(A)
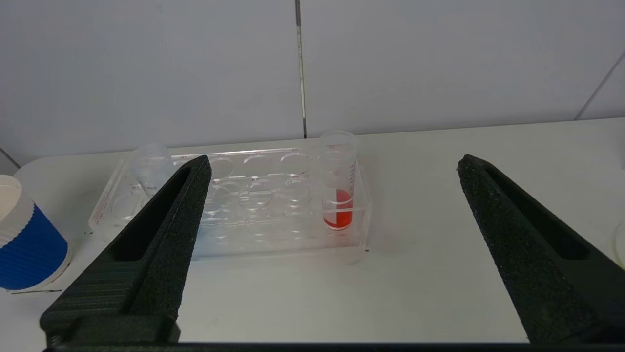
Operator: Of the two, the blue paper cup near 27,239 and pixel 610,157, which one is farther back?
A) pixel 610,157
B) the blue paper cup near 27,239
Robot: A
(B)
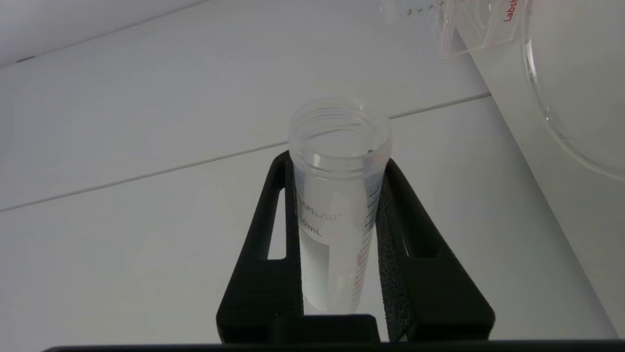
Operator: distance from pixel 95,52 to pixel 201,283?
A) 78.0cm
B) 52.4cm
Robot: B
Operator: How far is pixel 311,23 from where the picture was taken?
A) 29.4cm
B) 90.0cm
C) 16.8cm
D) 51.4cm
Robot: D
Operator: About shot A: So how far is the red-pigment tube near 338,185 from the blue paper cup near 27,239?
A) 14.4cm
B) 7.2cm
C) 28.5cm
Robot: C
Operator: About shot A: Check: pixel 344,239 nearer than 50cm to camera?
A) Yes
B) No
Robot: A
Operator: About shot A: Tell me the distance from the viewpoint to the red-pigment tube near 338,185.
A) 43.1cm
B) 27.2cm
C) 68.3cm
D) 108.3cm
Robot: B
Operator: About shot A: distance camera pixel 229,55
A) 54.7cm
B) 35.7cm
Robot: B
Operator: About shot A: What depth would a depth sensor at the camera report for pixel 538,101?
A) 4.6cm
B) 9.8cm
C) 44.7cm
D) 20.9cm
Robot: C
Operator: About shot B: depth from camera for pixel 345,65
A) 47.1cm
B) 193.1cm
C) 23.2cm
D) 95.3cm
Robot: A
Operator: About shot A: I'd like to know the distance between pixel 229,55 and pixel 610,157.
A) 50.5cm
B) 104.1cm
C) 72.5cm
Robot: A
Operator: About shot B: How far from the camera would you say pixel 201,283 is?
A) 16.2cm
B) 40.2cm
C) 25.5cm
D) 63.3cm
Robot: B
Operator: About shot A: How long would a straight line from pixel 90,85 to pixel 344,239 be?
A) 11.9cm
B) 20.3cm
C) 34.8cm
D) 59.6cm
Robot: C
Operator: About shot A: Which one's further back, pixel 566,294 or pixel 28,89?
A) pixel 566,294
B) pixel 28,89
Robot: B
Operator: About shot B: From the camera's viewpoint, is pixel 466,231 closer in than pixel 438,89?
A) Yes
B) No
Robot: A
